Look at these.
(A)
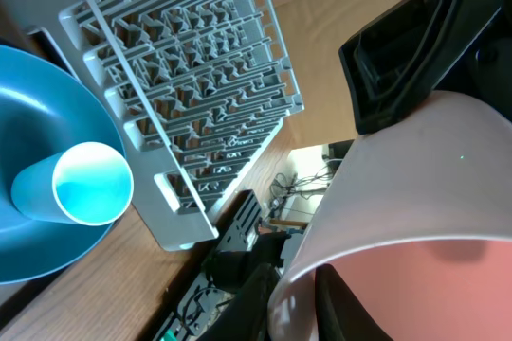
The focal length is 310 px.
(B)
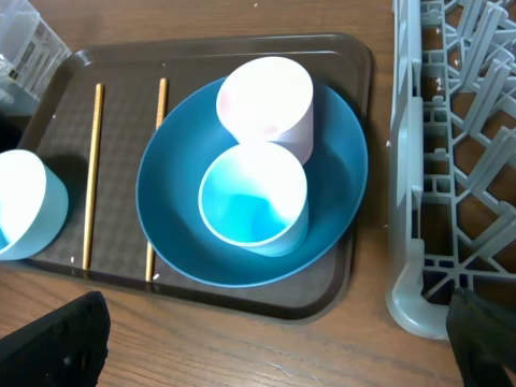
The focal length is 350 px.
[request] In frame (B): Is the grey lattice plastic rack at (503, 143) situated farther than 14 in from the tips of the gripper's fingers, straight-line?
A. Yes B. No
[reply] B
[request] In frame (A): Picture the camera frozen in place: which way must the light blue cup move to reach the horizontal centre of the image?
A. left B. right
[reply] B
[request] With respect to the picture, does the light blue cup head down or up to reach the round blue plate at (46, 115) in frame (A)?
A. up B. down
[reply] A
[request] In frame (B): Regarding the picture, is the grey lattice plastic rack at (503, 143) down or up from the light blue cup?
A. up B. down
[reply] A
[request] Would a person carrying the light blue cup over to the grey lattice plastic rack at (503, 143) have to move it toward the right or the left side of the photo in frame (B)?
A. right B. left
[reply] A
